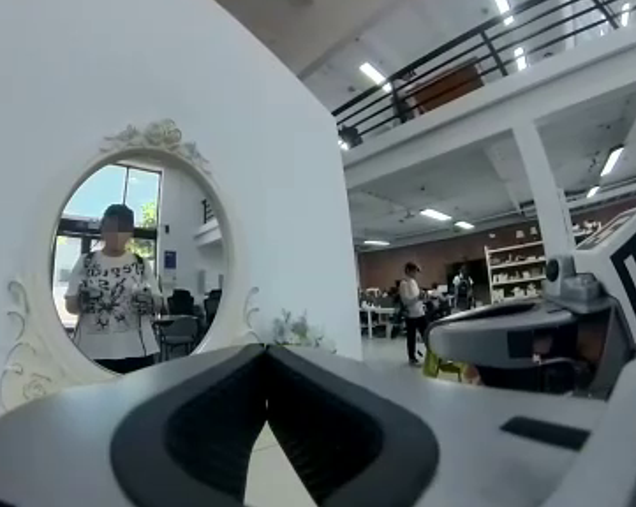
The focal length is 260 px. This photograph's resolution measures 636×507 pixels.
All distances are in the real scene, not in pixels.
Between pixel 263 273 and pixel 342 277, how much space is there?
45.9 cm

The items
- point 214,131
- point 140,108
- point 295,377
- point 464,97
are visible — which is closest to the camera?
point 295,377

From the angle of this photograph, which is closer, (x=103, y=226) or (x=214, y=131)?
(x=103, y=226)

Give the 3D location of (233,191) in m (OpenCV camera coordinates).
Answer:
(-0.251, -0.187, 0.753)

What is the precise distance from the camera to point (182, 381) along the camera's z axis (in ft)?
0.238

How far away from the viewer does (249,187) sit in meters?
0.807

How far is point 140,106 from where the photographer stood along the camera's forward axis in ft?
1.794

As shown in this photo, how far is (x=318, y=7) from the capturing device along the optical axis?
3.572 m

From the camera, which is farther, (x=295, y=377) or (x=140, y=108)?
(x=140, y=108)

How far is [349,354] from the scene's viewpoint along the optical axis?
3.781 ft

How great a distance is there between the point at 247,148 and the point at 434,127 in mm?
2623

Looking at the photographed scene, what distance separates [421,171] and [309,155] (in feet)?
8.767

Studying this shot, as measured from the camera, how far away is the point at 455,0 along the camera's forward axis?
308.7 cm

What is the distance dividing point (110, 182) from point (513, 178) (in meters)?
5.323

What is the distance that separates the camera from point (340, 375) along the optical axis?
8.5 centimetres

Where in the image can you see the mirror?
(125, 275)

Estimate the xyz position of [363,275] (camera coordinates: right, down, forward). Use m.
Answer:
(1.157, 0.561, 6.851)

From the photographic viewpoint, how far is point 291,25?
3.947 m
